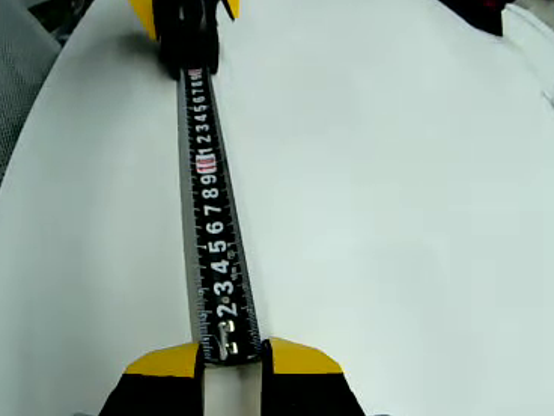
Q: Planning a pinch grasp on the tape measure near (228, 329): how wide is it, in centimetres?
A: 2.6 centimeters
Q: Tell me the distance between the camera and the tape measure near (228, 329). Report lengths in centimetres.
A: 12.1 centimeters
